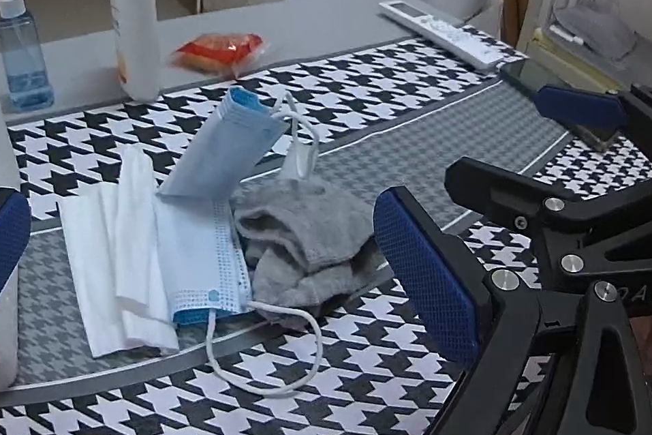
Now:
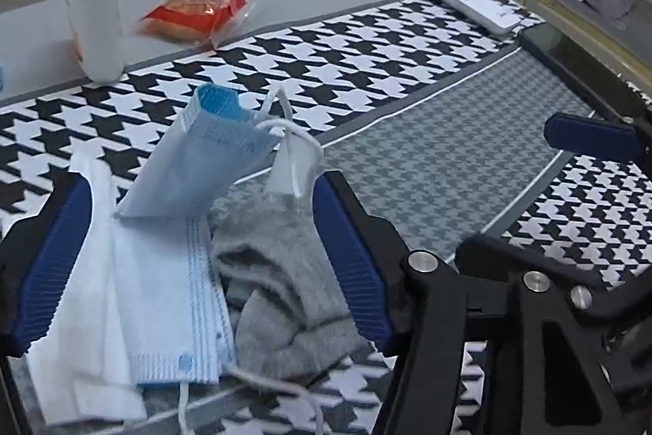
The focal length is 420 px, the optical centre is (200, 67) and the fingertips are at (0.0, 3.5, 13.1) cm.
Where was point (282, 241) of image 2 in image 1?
[289, 209]
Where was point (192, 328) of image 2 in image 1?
[219, 275]
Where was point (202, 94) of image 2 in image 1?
[234, 93]
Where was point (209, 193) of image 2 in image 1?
[233, 177]
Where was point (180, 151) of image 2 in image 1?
[215, 135]
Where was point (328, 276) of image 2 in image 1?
[324, 233]
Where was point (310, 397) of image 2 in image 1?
[312, 337]
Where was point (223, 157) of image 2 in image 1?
[248, 141]
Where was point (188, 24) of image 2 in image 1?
[214, 58]
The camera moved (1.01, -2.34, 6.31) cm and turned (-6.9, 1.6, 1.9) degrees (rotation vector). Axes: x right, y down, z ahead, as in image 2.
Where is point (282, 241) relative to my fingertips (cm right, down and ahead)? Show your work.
In image 1: (289, 209)
Lens distortion: significant, but it mostly cancels in the depth
With the camera's turn undone = (289, 209) rotated by (6.9, -1.6, -1.9) degrees = (278, 151)
Parallax in y = 151 − 241 = -90 px
Pixels from centre = 151 − 67 = 84 px
Depth = (focal length × move down − pixels from centre × move ahead) ÷ parallax = (420 × (-2.34) − 84 × 6.31) ÷ (-90) = (-982.8 − 530.04) ÷ (-90) = -1512.84 ÷ (-90) = 16.8 cm
Right of the camera ≈ 3.5 cm
Down from the camera ≈ 7.5 cm
From the fingertips = (right, down, depth) − fingertips = (3.5, 7.5, 16.8) − (0.0, 3.5, 13.1) = (3.5, 4.0, 3.7) cm
Between the fingers? no
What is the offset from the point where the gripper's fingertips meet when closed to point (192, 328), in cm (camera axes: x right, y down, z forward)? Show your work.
In image 1: (219, 275)
Lens distortion: too large to triangulate
Depth by eye ≈ 14.5 cm
Right of the camera ≈ -0.3 cm
Down from the camera ≈ 10.4 cm
From the fingertips = (right, down, depth) − fingertips = (-0.3, 10.4, 14.5) − (0.0, 3.5, 13.1) = (-0.3, 6.9, 1.4) cm
Between the fingers? no
